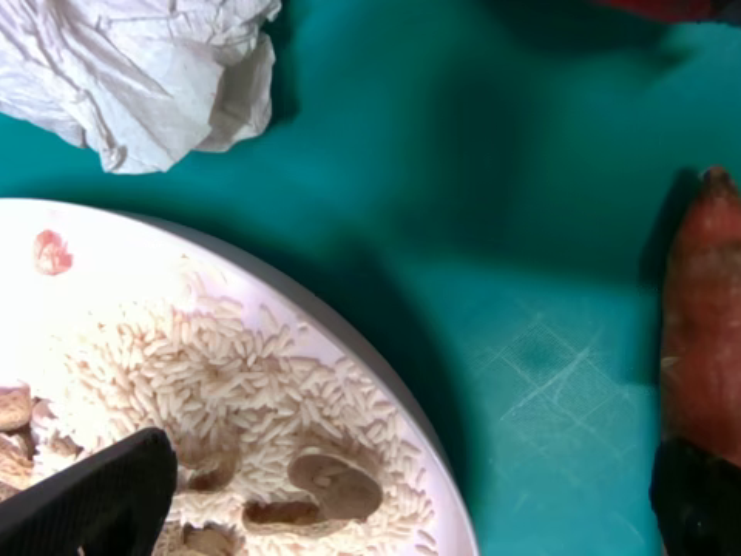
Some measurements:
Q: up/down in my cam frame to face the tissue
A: Go up to aim at the tissue.
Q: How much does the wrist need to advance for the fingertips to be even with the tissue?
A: Approx. 0.9 cm.
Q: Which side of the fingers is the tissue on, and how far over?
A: Estimate: 4.0 cm to the left.
